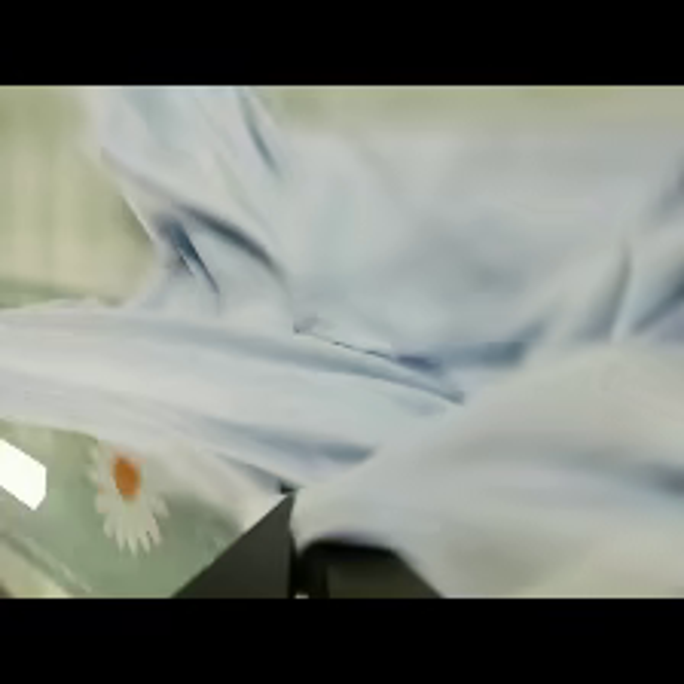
distance camera to pixel x=474, y=169: 0.33 m.
pixel x=349, y=551 observed depth: 0.15 m.
pixel x=291, y=532 depth estimate: 0.17 m.
pixel x=425, y=114 rearward offset from pixel x=584, y=120: 0.05 m.
